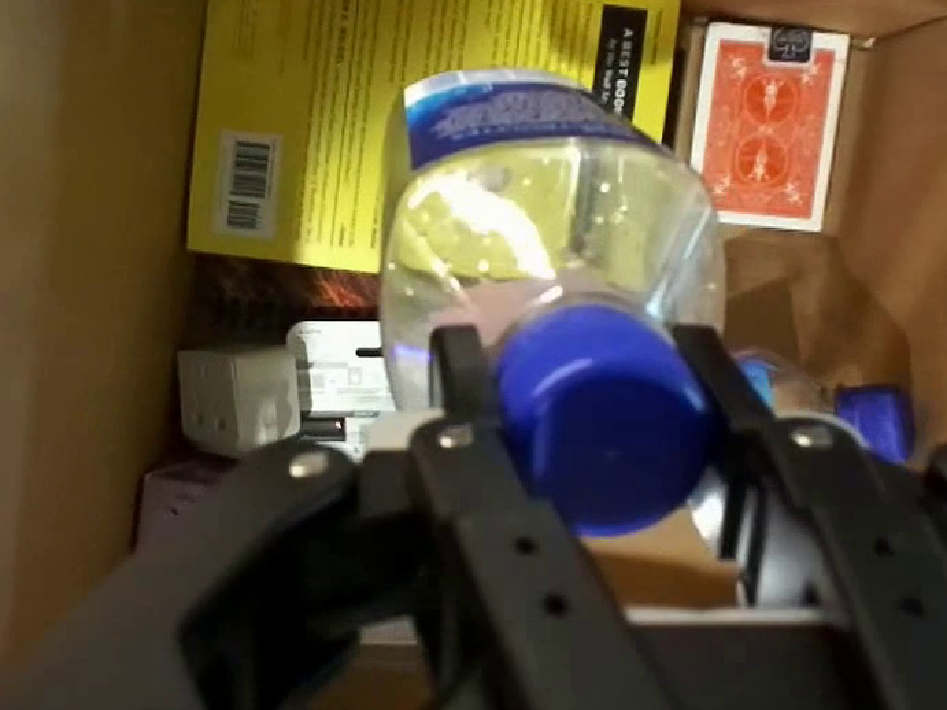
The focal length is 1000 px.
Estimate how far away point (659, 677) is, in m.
0.079
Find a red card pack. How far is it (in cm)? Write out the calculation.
Pixel: (775, 132)
Edge pixels: (751, 225), (778, 28)
Size in the image = √((778 − 751)² + (225 − 28)²) = 199 px
Physical size ≈ 9.2 cm
Distance from the camera = focal length × physical size ÷ size in the image = 1000 × 9.2 ÷ 199 = 46.2 cm
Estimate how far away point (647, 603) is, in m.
0.520
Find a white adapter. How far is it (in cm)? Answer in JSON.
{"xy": [237, 398], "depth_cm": 45.3}
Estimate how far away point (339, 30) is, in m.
0.448
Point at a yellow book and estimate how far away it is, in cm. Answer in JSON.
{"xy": [328, 110], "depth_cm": 45.3}
